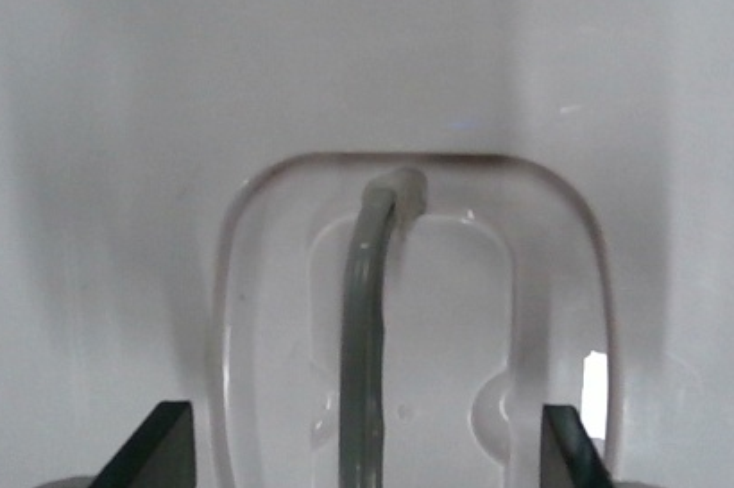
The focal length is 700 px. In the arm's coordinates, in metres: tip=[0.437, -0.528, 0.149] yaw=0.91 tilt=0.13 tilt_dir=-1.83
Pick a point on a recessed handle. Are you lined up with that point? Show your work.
Recessed handle: pixel (364, 342)
Where the gripper would land: (366, 450)
Gap right in the picture ~ 0.001 m
Gap up in the picture ~ 0.028 m
Picture right, in the arm's axes = (cos(yaw), sin(yaw)) = (cos(0.91), sin(0.91)) = (0.614, 0.790)
Picture up, in the arm's axes = (-sin(yaw), cos(yaw)) = (-0.790, 0.614)
Move = gap right * picture right + gap up * picture up = 0.001 * (0.614, 0.790) + 0.028 * (-0.790, 0.614) = (-0.022, 0.018) m
New position = tip + move = (0.437, -0.528) + (-0.022, 0.018) = (0.415, -0.510) m
Length of the move = sqrt((-0.022)**2 + 0.018**2) = 0.028 m
Lined up (within 0.02 m)? 0.028 >= 0.02, so no
